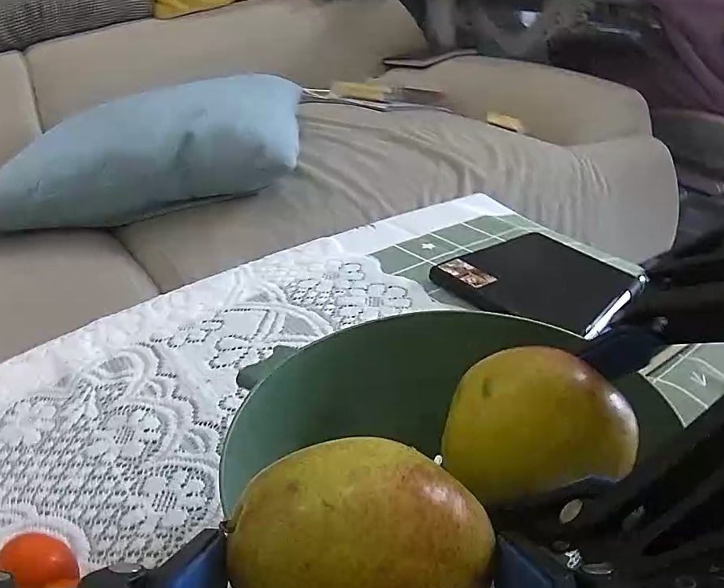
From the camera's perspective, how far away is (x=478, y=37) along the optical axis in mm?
1577

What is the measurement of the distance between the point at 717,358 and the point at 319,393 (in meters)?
0.319

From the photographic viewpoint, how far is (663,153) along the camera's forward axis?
1080mm

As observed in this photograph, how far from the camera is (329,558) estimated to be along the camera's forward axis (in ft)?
0.376

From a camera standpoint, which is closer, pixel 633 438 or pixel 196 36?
pixel 633 438

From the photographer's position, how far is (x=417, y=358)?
0.303 m

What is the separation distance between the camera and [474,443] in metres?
0.182

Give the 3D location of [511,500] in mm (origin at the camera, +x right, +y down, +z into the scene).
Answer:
(46, 62, 172)

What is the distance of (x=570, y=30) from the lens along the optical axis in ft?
4.523

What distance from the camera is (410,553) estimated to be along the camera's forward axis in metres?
0.116

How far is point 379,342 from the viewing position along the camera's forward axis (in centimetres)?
30.0

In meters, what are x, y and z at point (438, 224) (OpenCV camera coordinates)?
(0.082, -0.077, 0.645)

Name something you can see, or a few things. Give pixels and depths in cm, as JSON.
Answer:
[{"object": "blue cushion", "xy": [145, 152], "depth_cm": 66.3}, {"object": "black notebook", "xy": [539, 281], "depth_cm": 49.2}, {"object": "yellow-green mango", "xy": [358, 553], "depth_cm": 11.5}, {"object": "green bowl", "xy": [354, 369], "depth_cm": 29.6}, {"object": "tabletop", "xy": [2, 441], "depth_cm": 36.1}]

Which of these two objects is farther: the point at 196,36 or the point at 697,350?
the point at 196,36

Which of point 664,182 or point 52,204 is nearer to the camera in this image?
point 52,204

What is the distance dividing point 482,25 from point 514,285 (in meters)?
1.337

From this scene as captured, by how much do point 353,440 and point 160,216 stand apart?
640mm

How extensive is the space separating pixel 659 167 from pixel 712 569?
1137 mm
